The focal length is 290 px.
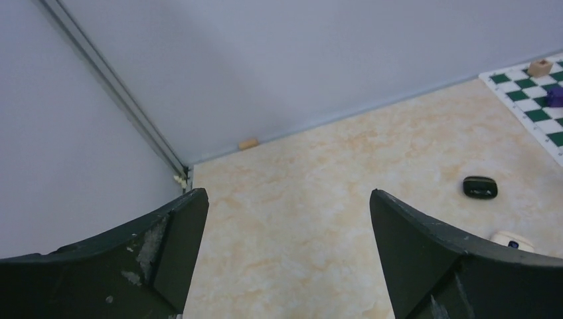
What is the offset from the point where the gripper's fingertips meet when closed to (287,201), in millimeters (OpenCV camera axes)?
(2, 72, 473)

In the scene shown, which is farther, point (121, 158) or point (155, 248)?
point (121, 158)

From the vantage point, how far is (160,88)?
65.2cm

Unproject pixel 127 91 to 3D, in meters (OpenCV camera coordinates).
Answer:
(-0.355, -0.153, 0.639)

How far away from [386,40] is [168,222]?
688 millimetres

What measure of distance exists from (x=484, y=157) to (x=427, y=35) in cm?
30.9

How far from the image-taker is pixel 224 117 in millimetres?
732

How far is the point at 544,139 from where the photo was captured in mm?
565

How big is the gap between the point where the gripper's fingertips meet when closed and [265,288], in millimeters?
416

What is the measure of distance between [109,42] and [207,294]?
0.525m

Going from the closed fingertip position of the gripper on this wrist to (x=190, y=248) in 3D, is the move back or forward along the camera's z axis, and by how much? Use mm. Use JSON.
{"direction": "back", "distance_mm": 24}

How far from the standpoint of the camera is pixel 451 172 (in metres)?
0.569

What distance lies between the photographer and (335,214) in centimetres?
57.2

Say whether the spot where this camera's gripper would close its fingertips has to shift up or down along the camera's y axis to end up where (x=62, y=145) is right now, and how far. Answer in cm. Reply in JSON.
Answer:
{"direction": "up", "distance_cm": 4.1}

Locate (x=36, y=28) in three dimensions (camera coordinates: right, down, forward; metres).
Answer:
(-0.411, -0.216, 0.468)

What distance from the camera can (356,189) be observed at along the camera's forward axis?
0.599 m

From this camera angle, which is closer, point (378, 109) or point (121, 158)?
point (121, 158)

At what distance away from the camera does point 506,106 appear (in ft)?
2.122

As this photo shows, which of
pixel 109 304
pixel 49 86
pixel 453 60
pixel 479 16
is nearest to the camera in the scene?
pixel 109 304

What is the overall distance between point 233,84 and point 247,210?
0.965 feet

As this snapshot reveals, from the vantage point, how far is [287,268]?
1.711 ft

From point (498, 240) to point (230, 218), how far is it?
49.9 cm

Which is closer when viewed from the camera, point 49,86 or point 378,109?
point 49,86

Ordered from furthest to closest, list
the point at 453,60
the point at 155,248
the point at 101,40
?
1. the point at 453,60
2. the point at 101,40
3. the point at 155,248

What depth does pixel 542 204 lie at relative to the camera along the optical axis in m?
0.485

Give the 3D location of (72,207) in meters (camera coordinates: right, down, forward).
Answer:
(-0.326, 0.073, 0.433)

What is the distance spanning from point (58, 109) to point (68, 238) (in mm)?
211
